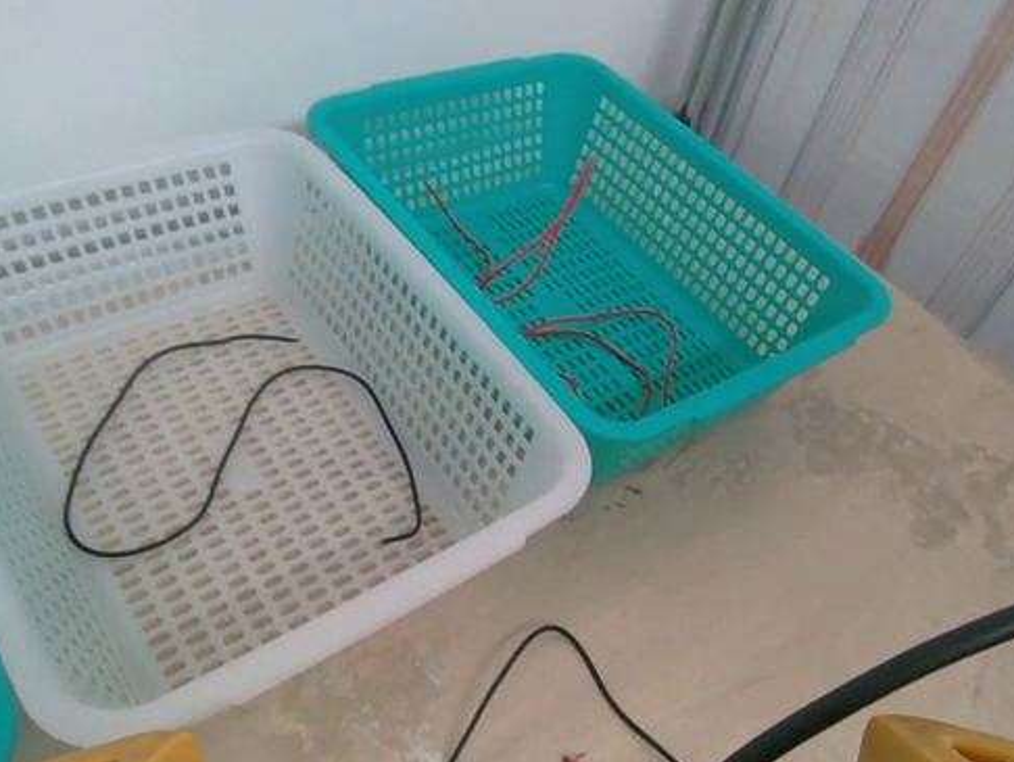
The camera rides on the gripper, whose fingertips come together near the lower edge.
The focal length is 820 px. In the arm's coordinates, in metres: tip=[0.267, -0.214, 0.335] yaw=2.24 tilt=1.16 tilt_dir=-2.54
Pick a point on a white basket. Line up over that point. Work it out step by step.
White basket: at (547, 466)
Where the gripper would land: below the image
Error right in the image ≈ 0.048 m
Error up in the image ≈ 0.231 m
Image right, in the arm's axes = (cos(yaw), sin(yaw)) = (cos(2.24), sin(2.24)) = (-0.620, 0.784)
Image up, in the arm's axes = (-sin(yaw), cos(yaw)) = (-0.784, -0.620)
Move = error right * image right + error up * image up = 0.048 * (-0.620, 0.784) + 0.231 * (-0.784, -0.620) = (-0.211, -0.106) m
Goal = tip + move = (0.267, -0.214) + (-0.211, -0.106) = (0.056, -0.320) m
Length of the move = sqrt((-0.211)^2 + (-0.106)^2) = 0.236 m
Lined up before moving (within 0.02 m)? 0.236 >= 0.02, so no
